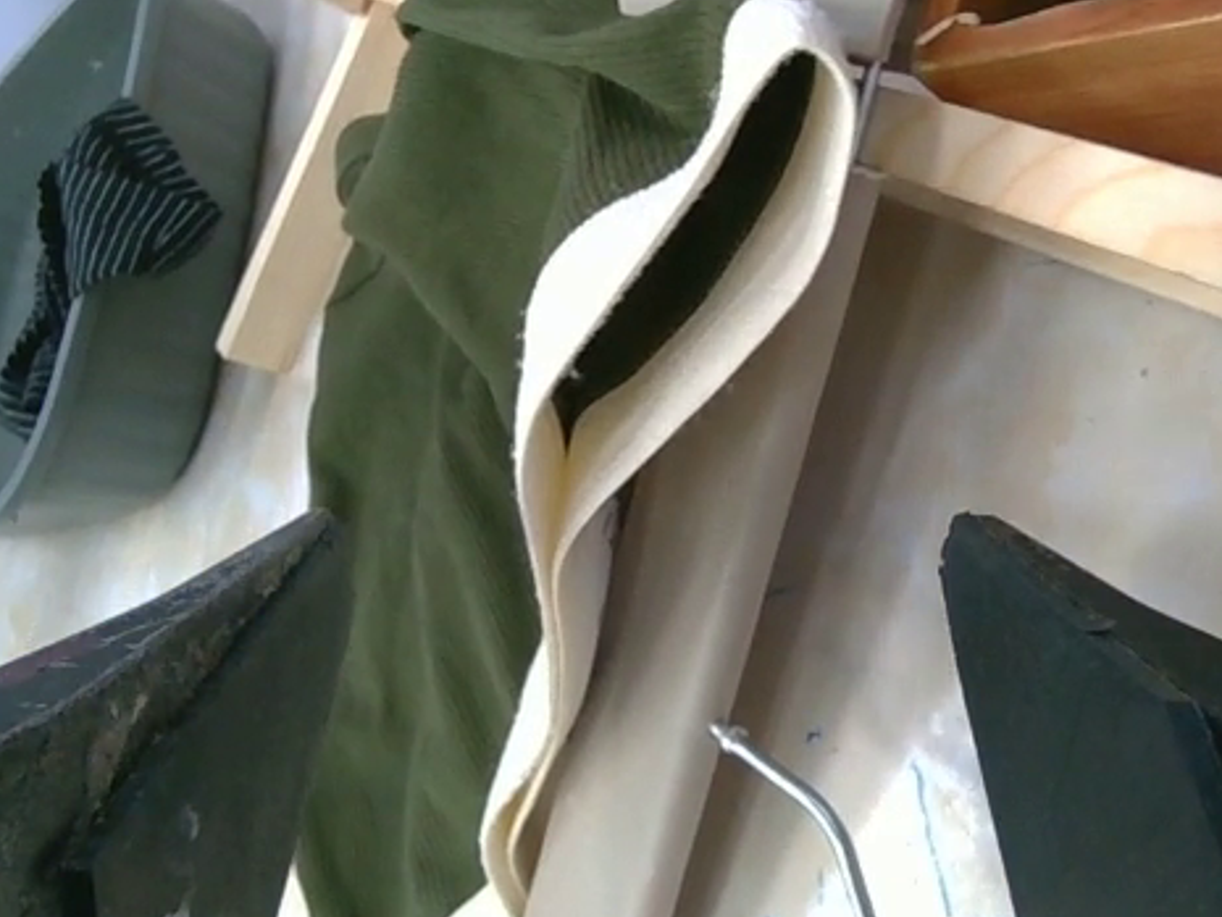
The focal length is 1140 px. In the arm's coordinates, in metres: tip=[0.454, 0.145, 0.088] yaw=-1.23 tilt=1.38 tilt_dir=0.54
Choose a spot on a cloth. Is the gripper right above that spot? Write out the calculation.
Cloth: pixel (597, 169)
Going straight down, the gripper lands at: (951, 623)
Offset right in the image ≈ -0.014 m
Offset up in the image ≈ 0.064 m
Image right, in the arm's axes = (cos(yaw), sin(yaw)) = (cos(-1.23), sin(-1.23)) = (0.334, -0.942)
Image up, in the arm's axes = (-sin(yaw), cos(yaw)) = (0.942, 0.334)
Move = offset right × image right + offset up × image up = -0.014 × (0.334, -0.942) + 0.064 × (0.942, 0.334) = (0.056, 0.035) m
Target = tip + move = (0.454, 0.145) + (0.056, 0.035) = (0.510, 0.180) m
Length of the move = √(0.056² + 0.035²) = 0.066 m
Lined up (within 0.02 m)? 0.066 ≥ 0.02, so no
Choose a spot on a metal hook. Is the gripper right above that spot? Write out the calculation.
Metal hook: pixel (729, 734)
Going straight down, the gripper lands at: (951, 623)
Offset right in the image ≈ -0.027 m
Offset up in the image ≈ -0.018 m
Image right, in the arm's axes = (cos(yaw), sin(yaw)) = (cos(-1.23), sin(-1.23)) = (0.334, -0.942)
Image up, in the arm's axes = (-sin(yaw), cos(yaw)) = (0.942, 0.334)
Move = offset right × image right + offset up × image up = -0.027 × (0.334, -0.942) + (-0.018) × (0.942, 0.334) = (-0.026, 0.019) m
Target = tip + move = (0.454, 0.145) + (-0.026, 0.019) = (0.428, 0.164) m
Length of the move = √((-0.026)² + 0.019²) = 0.032 m
Lined up (within 0.02 m)? 0.032 ≥ 0.02, so no
